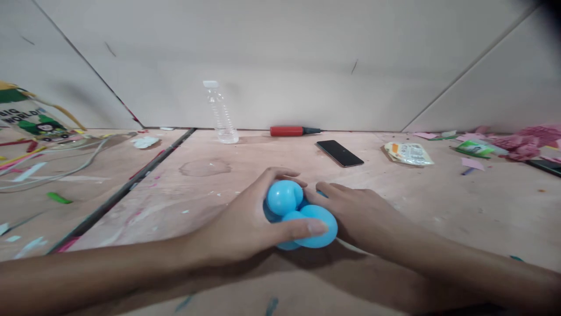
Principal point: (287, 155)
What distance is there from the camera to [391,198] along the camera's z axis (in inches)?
12.35

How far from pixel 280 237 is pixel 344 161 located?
0.36 meters

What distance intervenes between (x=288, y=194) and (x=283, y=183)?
0.02 meters

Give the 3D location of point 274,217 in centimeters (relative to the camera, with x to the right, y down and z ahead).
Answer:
(-1.5, 9.4, 16.2)

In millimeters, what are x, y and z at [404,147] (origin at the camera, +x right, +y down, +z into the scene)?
(406, -41, 492)

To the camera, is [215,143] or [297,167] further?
[215,143]

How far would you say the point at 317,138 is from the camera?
1.766ft

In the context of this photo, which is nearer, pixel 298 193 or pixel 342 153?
pixel 298 193

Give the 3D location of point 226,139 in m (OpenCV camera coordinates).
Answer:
(-0.201, -0.073, 0.466)

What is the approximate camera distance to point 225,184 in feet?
1.04

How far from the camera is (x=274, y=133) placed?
52.7 cm

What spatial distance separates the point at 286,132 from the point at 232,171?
0.908ft

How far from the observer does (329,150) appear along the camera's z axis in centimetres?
46.6

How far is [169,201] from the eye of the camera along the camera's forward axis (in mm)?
274

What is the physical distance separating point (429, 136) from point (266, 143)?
29.65 inches

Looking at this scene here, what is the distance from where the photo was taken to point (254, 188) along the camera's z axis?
16.7 cm

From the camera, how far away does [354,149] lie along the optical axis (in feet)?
1.62

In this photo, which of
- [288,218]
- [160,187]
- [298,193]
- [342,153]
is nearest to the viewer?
[288,218]

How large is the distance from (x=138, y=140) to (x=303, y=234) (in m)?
0.59

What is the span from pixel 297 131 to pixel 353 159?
23.6cm

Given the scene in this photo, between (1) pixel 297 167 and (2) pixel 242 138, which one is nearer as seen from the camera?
(1) pixel 297 167

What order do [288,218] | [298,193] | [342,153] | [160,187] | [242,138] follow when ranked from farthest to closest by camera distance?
[242,138]
[342,153]
[160,187]
[298,193]
[288,218]

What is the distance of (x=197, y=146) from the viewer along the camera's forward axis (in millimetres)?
446
